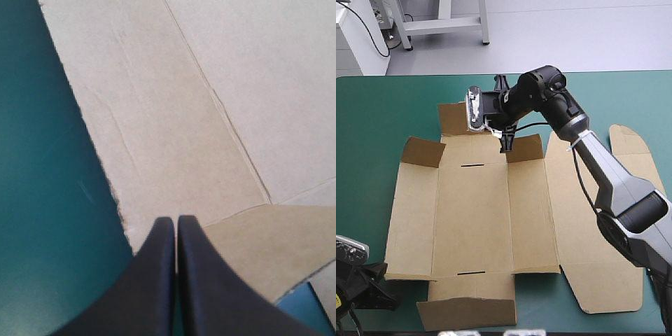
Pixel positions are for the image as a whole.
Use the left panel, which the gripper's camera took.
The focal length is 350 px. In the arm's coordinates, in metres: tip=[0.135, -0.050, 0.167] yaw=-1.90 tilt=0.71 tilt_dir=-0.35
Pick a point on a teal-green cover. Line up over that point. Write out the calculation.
Teal-green cover: at (15, 175)
Where the gripper would land: (174, 255)
Offset right in the picture ~ -0.096 m
Offset up in the picture ~ 0.050 m
Picture right, in the arm's axes = (cos(yaw), sin(yaw)) = (cos(-1.90), sin(-1.90)) = (-0.323, -0.946)
Picture up, in the arm's axes = (-sin(yaw), cos(yaw)) = (0.946, -0.323)
Move = offset right * picture right + offset up * picture up = -0.096 * (-0.323, -0.946) + 0.050 * (0.946, -0.323) = (0.078, 0.075) m
New position = tip + move = (0.135, -0.050) + (0.078, 0.075) = (0.213, 0.025) m
Distance to move = sqrt(0.078**2 + 0.075**2) = 0.108 m
Already lined up (within 0.02 m)? 0.108 >= 0.02, so no
